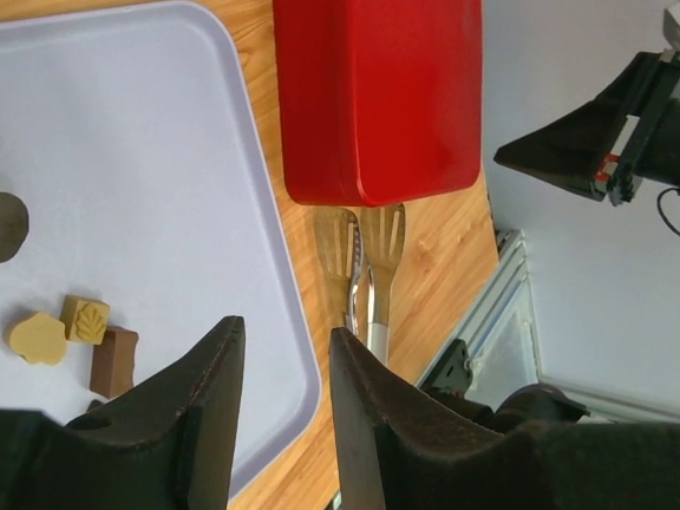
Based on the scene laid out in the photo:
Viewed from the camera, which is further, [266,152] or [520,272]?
[520,272]

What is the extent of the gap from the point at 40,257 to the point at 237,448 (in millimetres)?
193

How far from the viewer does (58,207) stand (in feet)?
0.799

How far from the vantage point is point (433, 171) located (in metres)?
0.399

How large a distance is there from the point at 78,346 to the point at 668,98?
40.2cm

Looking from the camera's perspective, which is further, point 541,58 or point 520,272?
point 520,272

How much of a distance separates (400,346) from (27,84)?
39.7 cm

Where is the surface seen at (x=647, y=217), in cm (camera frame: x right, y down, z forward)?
(36.3, -4.4, 64.3)

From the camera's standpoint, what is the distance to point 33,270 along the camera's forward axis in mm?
236

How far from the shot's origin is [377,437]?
6.9cm

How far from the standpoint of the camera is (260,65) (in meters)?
0.345

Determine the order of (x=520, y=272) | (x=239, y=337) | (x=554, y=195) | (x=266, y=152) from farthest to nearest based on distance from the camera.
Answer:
(x=520, y=272), (x=554, y=195), (x=266, y=152), (x=239, y=337)

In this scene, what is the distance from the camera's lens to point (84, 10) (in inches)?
9.82

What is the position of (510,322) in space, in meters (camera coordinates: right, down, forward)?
(0.234, 0.095, 0.731)

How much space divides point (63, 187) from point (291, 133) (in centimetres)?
16.3

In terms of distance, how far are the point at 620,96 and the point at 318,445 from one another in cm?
35.5

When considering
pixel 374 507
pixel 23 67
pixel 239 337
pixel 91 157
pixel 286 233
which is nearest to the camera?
pixel 374 507

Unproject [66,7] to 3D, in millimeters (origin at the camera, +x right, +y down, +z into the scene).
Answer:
(-136, -123, 242)

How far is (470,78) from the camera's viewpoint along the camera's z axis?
17.11 inches

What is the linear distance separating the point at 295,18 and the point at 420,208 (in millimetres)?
243

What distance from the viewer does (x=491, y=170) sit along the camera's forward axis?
2.366 ft

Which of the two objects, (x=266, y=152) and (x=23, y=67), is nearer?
(x=23, y=67)

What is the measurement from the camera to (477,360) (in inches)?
25.86
